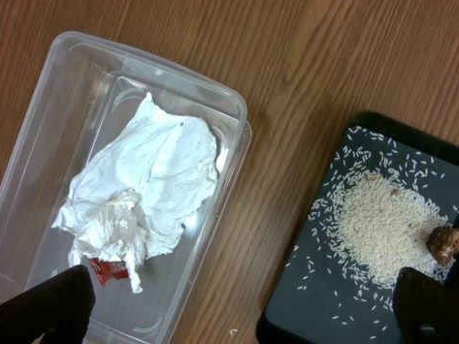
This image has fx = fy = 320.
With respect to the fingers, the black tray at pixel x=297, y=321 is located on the right.
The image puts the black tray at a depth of 0.364 meters.
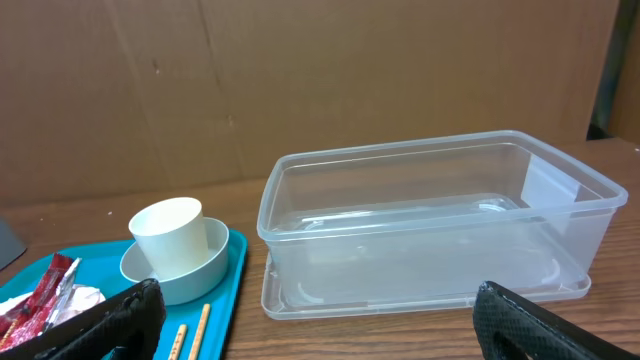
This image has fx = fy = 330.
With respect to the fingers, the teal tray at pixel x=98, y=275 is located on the left.
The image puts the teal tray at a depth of 0.422 meters.
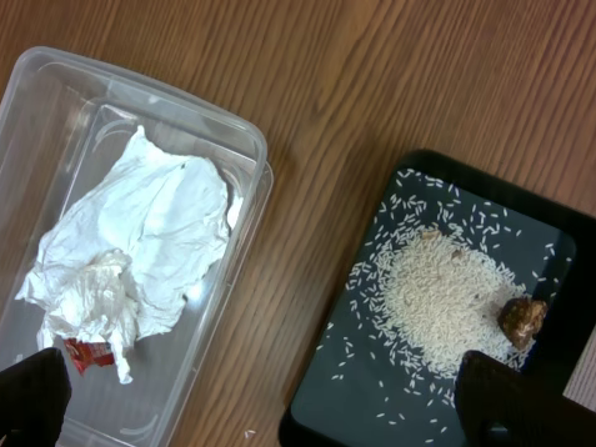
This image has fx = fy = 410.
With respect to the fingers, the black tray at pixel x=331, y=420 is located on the right.
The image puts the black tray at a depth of 0.364 meters.
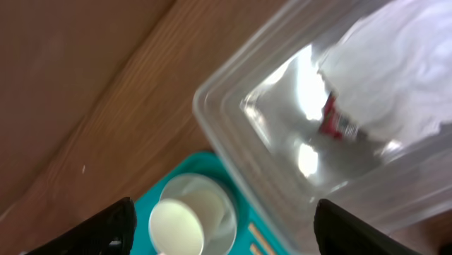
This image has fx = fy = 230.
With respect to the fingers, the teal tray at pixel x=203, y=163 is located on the left.
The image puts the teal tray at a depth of 0.348 meters.
